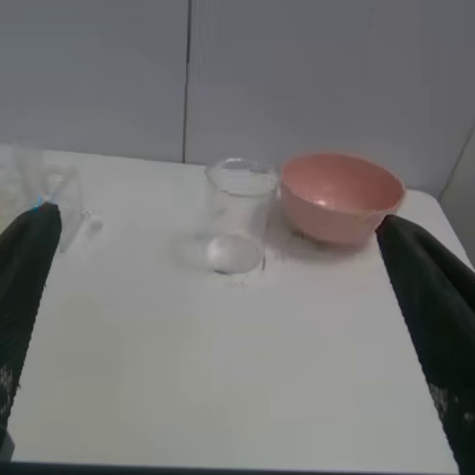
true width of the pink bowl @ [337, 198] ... 146 millimetres
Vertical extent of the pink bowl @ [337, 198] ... 73 millimetres
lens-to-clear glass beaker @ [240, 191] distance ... 624 millimetres
